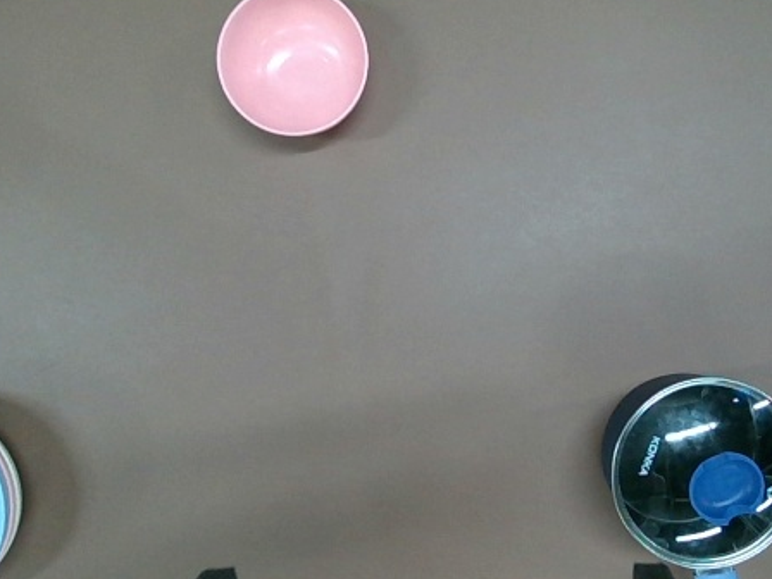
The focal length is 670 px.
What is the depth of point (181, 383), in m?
0.67
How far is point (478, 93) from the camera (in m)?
0.65
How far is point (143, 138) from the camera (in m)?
0.65
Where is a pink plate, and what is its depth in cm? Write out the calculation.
Position in the image: (292, 47)
Edge pixels: (217, 59), (367, 59)
Size in the image = 367 - 217 = 150 px
Physical size ≈ 13.6 cm
Distance from the camera = focal length × physical size / size in the image = 670 × 13.6 / 150 = 60.7 cm
